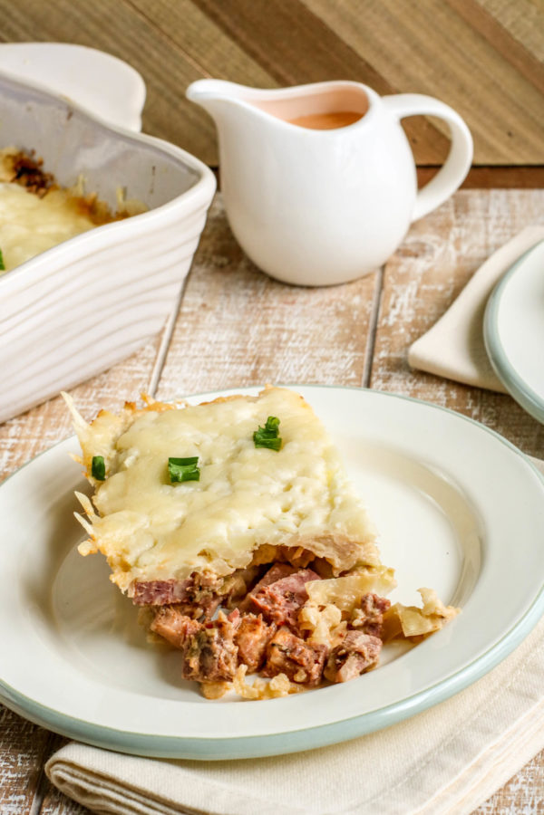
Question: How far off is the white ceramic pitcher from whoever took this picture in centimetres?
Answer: 67.0

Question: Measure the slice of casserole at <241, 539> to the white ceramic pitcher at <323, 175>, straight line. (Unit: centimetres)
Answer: 22.8

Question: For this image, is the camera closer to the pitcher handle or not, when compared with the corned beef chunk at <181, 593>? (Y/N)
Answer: N

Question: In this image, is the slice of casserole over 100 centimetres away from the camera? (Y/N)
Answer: N

